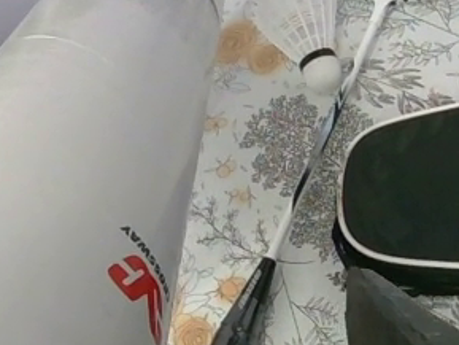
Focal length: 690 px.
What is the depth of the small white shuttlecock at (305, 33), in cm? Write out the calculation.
Actual size: about 5.0 cm
Edges: (284, 52), (336, 7)
Size in the image = sqrt((336 - 284)^2 + (52 - 7)^2) = 69 px
Distance from the camera = focal length * actual size / size in the image = 690 * 5.0 / 69 = 50.0 cm
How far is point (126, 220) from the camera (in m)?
0.13
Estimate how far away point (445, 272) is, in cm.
35.5
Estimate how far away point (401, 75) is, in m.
0.46
